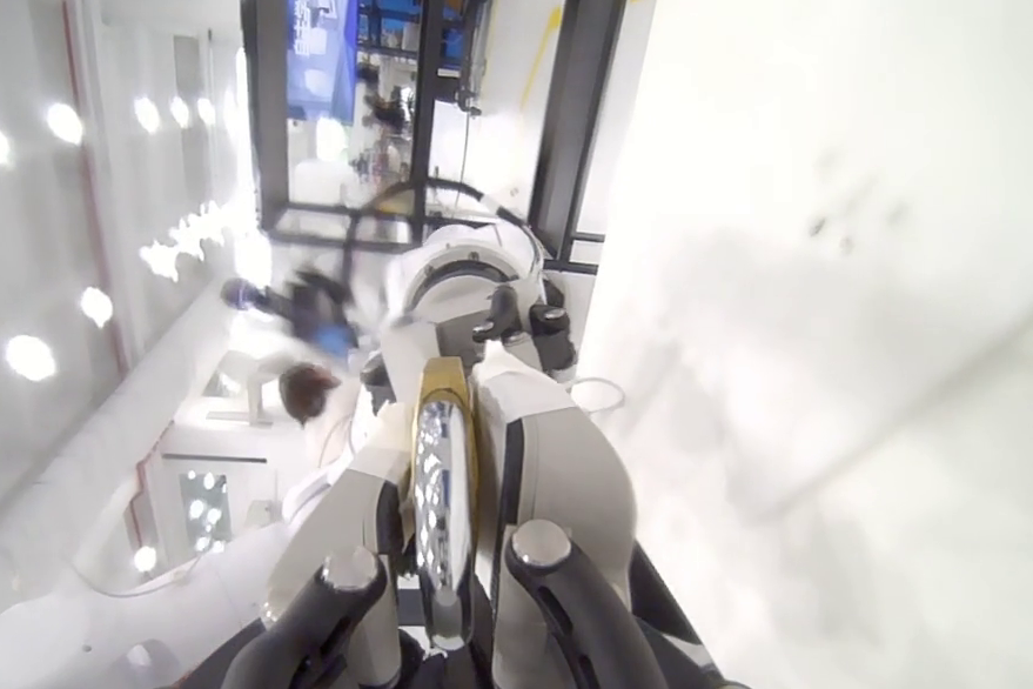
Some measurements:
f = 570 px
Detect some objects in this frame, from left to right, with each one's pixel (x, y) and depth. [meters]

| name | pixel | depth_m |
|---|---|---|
| ceiling light | [29, 356] | 3.831 |
| ceiling light | [61, 119] | 3.907 |
| ceiling light | [93, 301] | 4.441 |
| ceiling light | [161, 259] | 5.100 |

